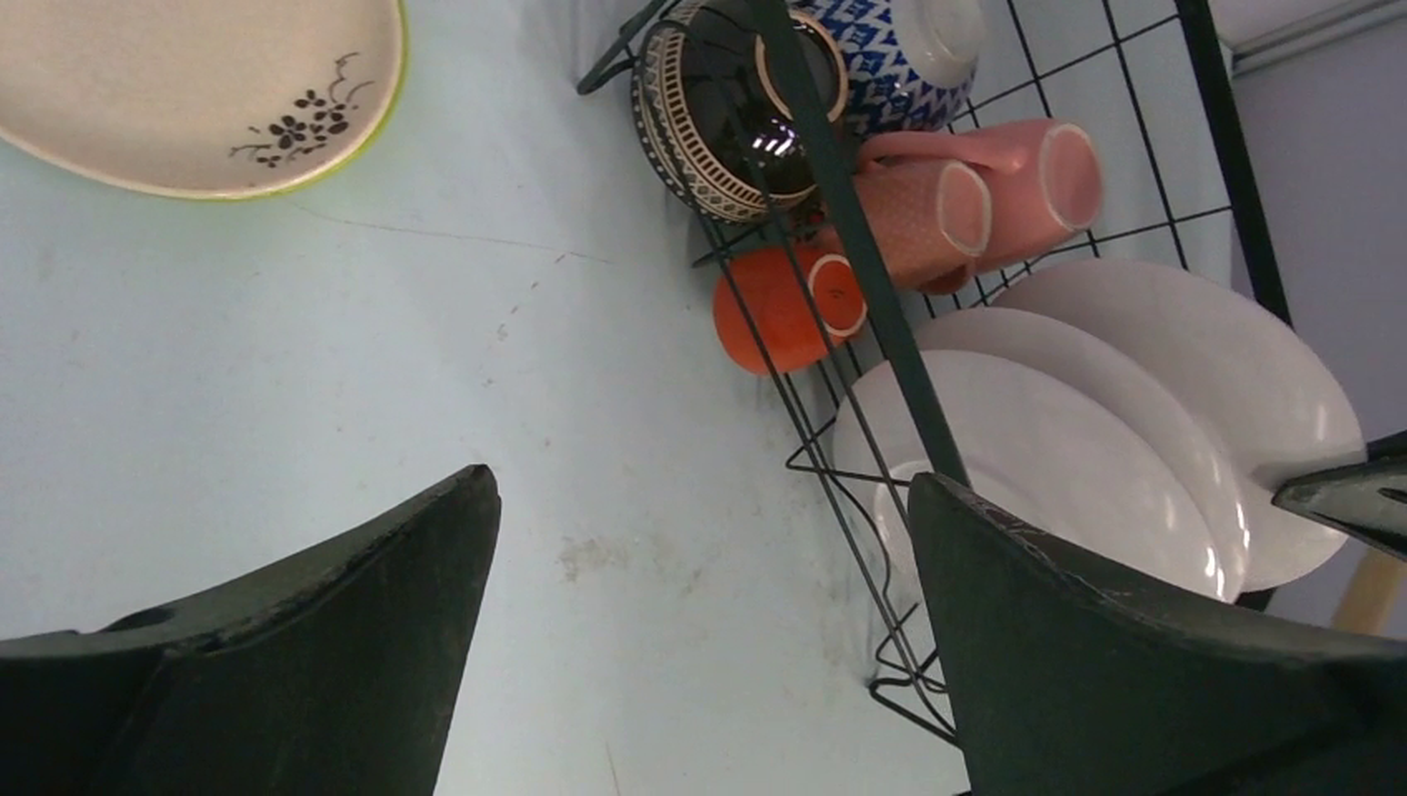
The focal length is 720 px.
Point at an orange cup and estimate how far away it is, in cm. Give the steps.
Pixel: (769, 289)
Edges: (763, 249), (809, 363)
Size in the image = √((809 - 763)² + (363 - 249)²) = 123 px
Actual size ≈ 5.9 cm
Distance = focal length × actual size / size in the image = 720 × 5.9 / 123 = 34.5 cm
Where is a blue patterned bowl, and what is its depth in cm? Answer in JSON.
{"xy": [911, 40], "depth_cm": 38.0}
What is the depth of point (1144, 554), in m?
0.28
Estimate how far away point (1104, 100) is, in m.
0.62
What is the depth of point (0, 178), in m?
0.23
